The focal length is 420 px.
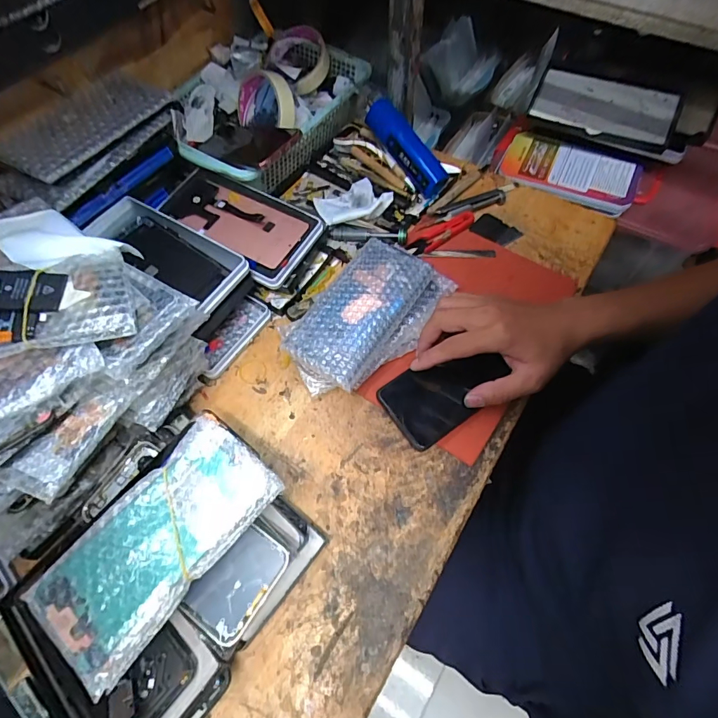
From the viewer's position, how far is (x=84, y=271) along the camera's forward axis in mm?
318

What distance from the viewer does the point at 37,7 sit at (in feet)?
1.064

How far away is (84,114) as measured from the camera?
42.3 cm

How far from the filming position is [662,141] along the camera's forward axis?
1.681ft

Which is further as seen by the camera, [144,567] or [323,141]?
[323,141]

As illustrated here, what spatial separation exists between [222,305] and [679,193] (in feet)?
1.922

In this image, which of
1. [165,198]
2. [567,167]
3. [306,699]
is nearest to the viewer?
[306,699]

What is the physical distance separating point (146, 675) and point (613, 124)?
2.422 ft

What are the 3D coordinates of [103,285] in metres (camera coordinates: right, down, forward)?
(-0.190, -0.055, 0.315)

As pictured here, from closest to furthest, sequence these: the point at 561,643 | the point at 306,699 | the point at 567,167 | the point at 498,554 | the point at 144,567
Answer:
1. the point at 144,567
2. the point at 306,699
3. the point at 561,643
4. the point at 498,554
5. the point at 567,167

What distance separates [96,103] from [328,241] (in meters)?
0.274

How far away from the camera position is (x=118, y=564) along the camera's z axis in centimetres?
29.5

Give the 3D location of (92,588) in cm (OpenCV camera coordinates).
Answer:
(-18.2, 15.7, 29.0)

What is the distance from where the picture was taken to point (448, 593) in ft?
1.506

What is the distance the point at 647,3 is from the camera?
13.79 inches

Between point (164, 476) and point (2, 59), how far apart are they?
0.342m

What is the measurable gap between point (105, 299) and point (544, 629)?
0.486 meters

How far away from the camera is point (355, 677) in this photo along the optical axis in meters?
0.332

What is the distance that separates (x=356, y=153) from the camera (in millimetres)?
572

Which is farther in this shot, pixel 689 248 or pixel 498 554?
pixel 689 248

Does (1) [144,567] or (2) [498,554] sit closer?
(1) [144,567]

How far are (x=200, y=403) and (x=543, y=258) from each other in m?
0.418

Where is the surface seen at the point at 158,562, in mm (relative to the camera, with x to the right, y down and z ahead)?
(-140, 142, 297)
